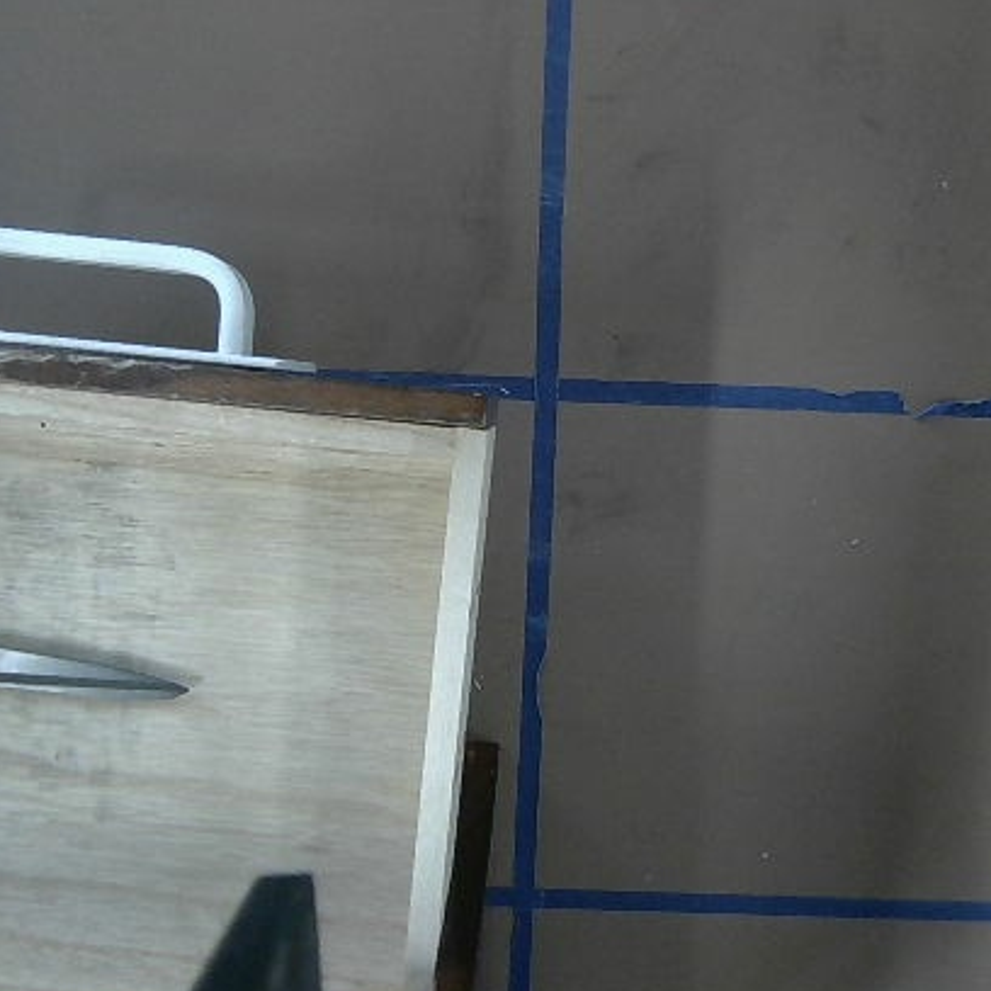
Input: Is the blades @ x=30, y=669 to the gripper's left or to its right?
Output: left
Input: Suppose you drive the end effector forward by 4 inches. Would you still come up short of the blades @ x=30, y=669?
Output: yes
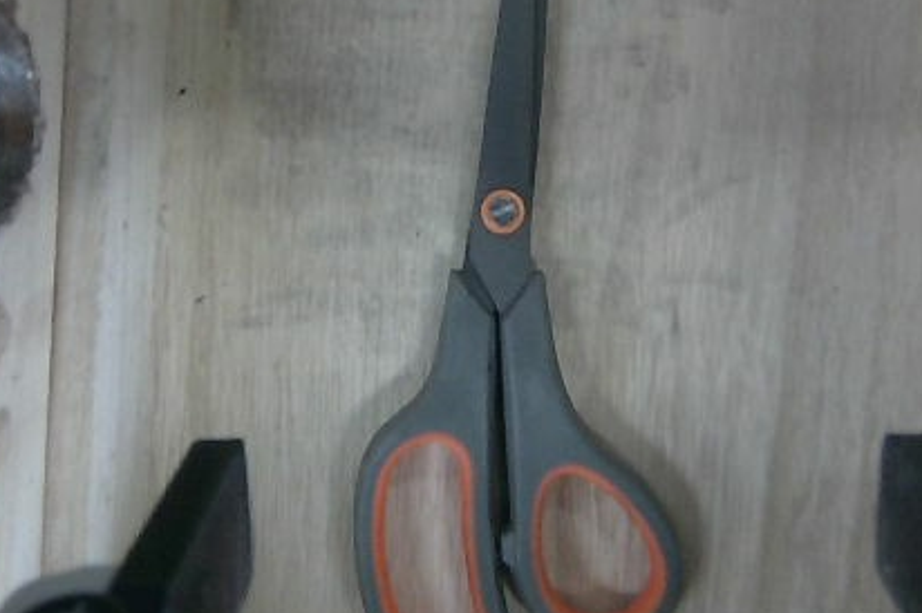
Input: Suppose you drive the end effector forward by 2 inches. Would you still come up short of the scissors @ x=511, y=294?
Output: yes
